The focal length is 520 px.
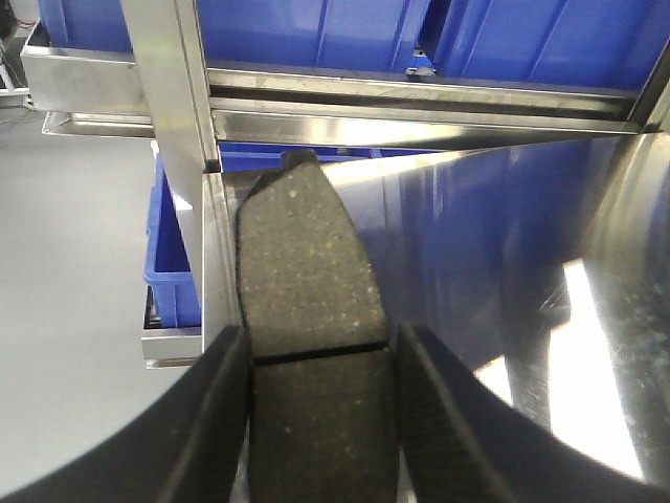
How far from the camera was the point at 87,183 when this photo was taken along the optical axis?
1739mm

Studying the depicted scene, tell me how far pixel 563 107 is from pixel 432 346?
69.1 cm

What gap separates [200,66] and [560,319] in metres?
0.419

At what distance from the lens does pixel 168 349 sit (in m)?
0.936

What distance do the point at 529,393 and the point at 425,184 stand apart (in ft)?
0.864

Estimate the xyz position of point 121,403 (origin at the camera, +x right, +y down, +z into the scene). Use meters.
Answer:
(-0.463, 0.403, 1.193)

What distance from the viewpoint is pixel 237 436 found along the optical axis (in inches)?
3.85

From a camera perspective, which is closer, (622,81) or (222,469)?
(222,469)

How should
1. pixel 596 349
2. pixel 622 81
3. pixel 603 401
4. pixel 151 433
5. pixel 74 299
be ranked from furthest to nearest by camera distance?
pixel 74 299, pixel 622 81, pixel 596 349, pixel 603 401, pixel 151 433

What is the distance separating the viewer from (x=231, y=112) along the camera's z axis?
0.577 m

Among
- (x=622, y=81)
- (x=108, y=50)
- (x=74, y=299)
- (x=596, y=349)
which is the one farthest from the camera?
(x=74, y=299)

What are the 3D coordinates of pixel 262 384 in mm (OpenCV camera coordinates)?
(-13, 32, 107)

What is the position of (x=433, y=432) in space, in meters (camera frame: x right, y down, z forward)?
(0.018, 0.033, 0.085)

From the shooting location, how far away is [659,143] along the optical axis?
0.672m

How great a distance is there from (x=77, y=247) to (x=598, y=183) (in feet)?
4.592

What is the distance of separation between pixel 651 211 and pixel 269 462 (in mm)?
605

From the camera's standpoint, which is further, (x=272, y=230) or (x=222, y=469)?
(x=272, y=230)

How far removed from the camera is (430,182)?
60.0cm

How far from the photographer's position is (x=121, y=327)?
1.340m

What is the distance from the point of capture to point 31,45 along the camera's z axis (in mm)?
553

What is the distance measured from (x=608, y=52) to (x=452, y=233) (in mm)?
379

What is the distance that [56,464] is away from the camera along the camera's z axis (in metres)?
1.086

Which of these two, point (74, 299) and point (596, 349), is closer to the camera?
point (596, 349)
